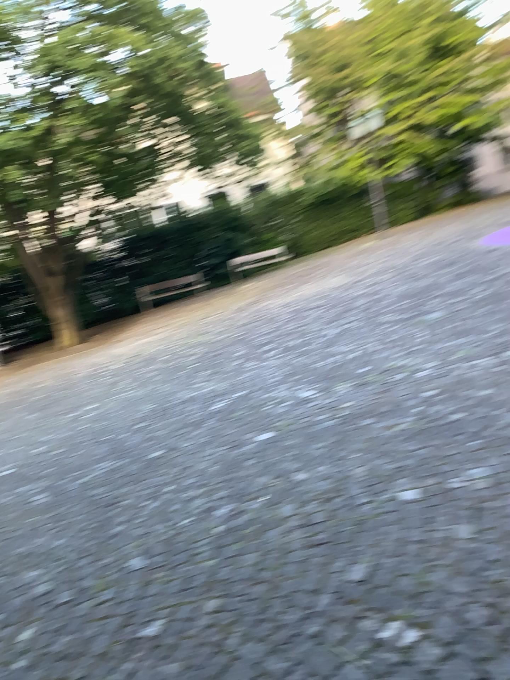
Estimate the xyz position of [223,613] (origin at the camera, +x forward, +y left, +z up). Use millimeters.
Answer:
(2152, 117, -1072)

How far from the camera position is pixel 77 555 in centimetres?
296

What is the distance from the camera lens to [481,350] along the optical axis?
13.7ft

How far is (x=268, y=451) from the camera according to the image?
358cm

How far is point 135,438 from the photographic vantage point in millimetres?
4699

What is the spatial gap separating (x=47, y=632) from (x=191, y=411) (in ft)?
8.77

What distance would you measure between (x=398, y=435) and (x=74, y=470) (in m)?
2.53

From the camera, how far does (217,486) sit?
10.8ft

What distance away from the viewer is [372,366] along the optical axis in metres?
4.62

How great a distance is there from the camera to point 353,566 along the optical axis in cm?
218

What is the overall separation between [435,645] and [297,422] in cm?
227

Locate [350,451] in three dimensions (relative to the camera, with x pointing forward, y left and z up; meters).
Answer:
(3.20, -0.55, -0.68)

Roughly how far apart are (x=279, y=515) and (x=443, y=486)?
789mm

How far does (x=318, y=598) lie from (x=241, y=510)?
35.8 inches

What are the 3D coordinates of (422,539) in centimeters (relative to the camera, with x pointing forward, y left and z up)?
(221, -66, -81)

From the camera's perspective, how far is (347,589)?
2.06m

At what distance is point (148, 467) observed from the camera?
393 cm

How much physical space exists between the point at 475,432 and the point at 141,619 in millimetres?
1870
